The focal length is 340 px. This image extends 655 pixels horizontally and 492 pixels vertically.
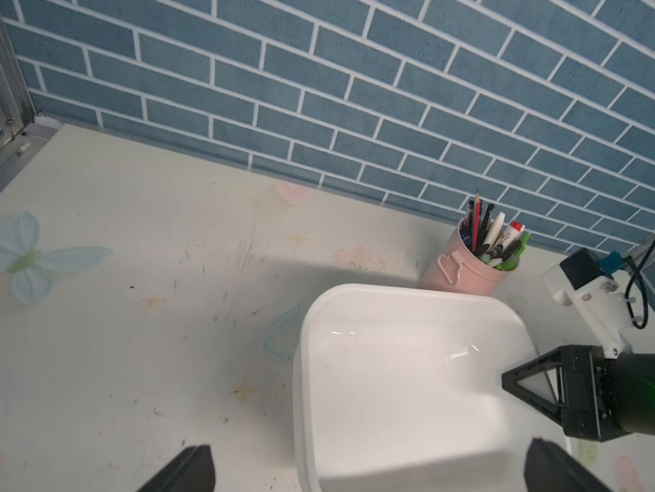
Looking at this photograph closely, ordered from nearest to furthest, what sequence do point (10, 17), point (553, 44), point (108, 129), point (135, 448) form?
point (135, 448)
point (553, 44)
point (10, 17)
point (108, 129)

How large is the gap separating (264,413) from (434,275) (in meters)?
0.272

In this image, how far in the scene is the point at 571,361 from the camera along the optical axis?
233mm

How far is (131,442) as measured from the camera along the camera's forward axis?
0.301 meters

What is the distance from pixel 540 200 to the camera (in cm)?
62.6

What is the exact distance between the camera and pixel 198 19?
454mm

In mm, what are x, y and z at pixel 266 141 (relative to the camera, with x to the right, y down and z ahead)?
(-95, -156, 567)

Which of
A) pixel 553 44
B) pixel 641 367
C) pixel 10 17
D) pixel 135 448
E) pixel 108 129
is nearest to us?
pixel 641 367

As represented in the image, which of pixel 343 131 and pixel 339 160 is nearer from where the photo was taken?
pixel 343 131

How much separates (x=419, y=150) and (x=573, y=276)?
0.354 metres

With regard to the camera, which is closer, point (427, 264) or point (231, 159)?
point (427, 264)

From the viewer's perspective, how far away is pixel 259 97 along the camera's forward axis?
0.518 metres

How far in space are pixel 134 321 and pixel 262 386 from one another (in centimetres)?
14.3

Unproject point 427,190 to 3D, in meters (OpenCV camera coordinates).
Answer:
(0.191, -0.095, 0.619)

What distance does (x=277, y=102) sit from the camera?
0.521m

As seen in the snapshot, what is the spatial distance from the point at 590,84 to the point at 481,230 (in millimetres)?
285

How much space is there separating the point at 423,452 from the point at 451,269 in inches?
8.48

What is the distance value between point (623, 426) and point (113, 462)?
39.1 centimetres

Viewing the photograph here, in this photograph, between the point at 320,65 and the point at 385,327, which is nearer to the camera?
the point at 385,327

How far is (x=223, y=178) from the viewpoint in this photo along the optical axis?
1.738 ft

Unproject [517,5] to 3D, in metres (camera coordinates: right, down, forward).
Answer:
(0.243, -0.285, 0.409)

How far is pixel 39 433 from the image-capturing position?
0.291m

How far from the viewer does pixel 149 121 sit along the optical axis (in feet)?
1.813
